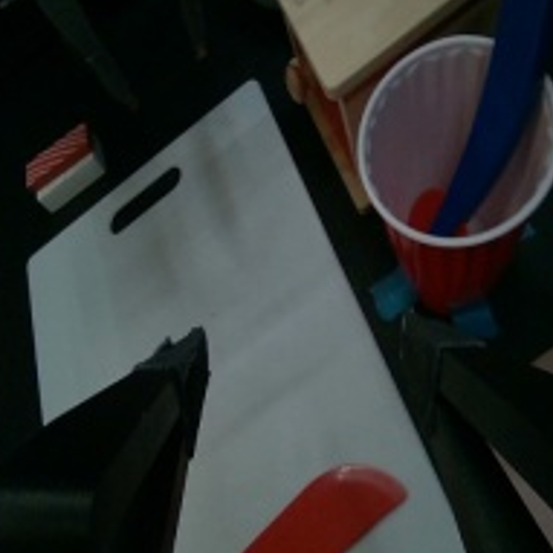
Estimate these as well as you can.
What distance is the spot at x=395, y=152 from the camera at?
26.5 cm.

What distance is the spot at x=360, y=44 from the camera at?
26.5 cm.

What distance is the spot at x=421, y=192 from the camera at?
28.8 cm.

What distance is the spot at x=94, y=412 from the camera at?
9.4 cm.

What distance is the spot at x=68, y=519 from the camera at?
7.0 cm.

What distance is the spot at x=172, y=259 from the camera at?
41.4 cm.

